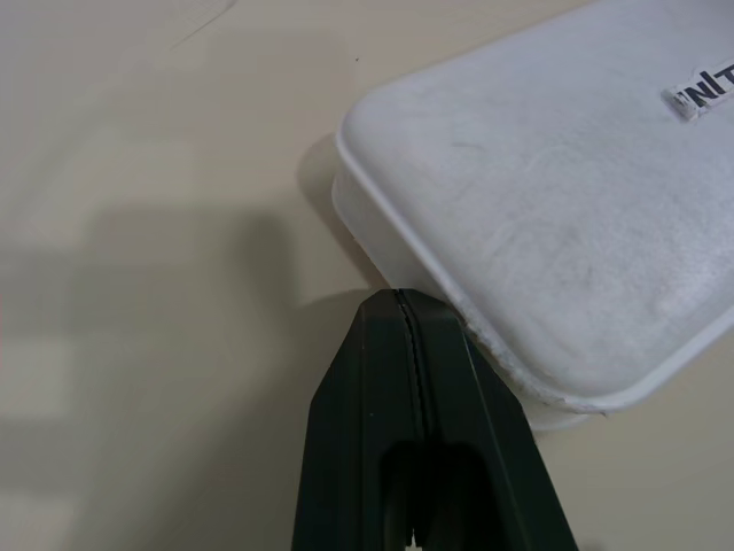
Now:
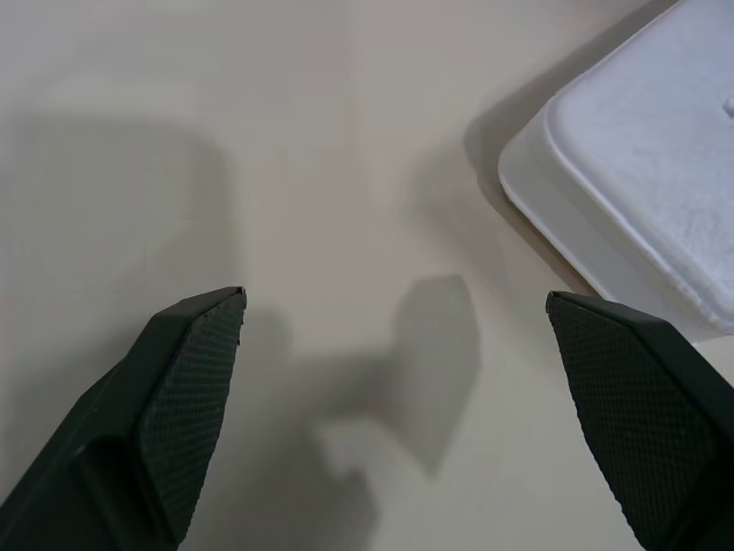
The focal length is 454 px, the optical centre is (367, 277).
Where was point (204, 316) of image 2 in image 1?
on the gripper
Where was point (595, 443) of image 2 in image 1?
on the gripper
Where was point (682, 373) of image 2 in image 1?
on the gripper
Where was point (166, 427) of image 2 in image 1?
on the gripper
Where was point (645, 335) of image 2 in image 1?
on the gripper
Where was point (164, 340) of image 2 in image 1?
on the gripper
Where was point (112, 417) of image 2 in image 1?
on the gripper
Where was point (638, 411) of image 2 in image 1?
on the gripper
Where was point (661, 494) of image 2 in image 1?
on the gripper
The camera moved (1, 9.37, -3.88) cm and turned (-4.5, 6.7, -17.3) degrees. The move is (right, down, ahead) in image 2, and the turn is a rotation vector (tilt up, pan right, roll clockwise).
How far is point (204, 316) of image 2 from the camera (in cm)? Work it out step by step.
In image 1: it moves with the camera, so can't triangulate
Estimated depth ≈ 7.8 cm
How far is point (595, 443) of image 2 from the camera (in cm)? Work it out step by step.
In image 1: it moves with the camera, so can't triangulate
Estimated depth ≈ 8.2 cm
